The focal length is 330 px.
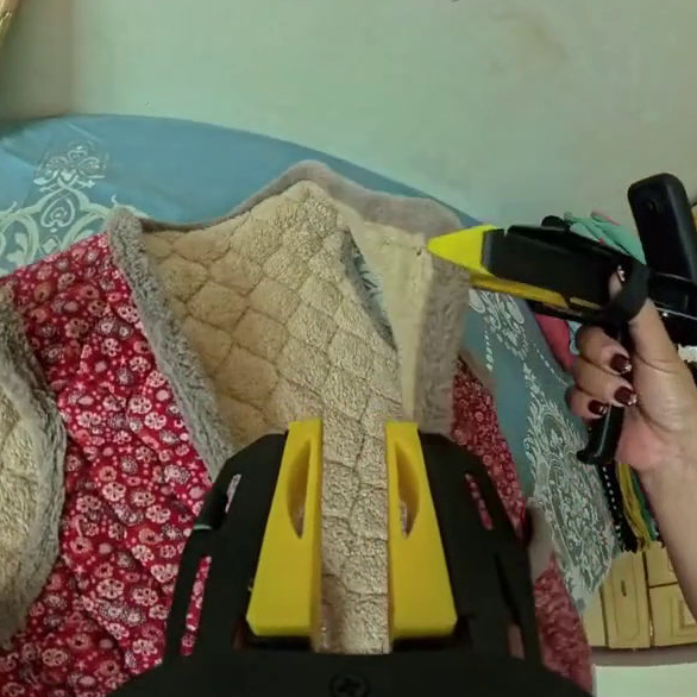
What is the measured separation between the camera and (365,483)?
1.158 feet

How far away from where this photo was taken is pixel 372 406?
0.415 m

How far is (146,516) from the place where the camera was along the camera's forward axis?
207 millimetres

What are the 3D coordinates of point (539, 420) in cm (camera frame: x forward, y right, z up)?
(65.3, 42.2, -13.8)

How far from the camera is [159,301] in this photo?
266 millimetres

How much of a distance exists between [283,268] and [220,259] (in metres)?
0.084

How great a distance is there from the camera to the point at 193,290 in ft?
1.197

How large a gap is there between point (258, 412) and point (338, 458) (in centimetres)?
10.2

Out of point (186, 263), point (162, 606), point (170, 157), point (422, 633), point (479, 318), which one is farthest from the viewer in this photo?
point (479, 318)

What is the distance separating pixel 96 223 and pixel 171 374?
31.2cm

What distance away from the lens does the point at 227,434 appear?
10.25 inches

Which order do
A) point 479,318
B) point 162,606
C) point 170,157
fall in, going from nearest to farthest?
point 162,606, point 170,157, point 479,318

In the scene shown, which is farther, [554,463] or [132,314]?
[554,463]

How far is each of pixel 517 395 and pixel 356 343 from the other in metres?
0.413

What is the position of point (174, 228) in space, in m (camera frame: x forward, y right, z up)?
(0.408, -0.227, 0.170)

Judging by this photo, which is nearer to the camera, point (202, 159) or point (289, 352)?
point (289, 352)

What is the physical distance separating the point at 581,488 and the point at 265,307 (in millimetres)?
783

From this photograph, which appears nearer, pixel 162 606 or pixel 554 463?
pixel 162 606

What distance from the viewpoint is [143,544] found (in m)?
0.194

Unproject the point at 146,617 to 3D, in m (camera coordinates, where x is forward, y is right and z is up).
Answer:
(0.163, -0.154, -0.188)

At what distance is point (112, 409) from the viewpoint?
232mm

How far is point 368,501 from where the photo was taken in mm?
342

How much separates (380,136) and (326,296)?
21.92 inches
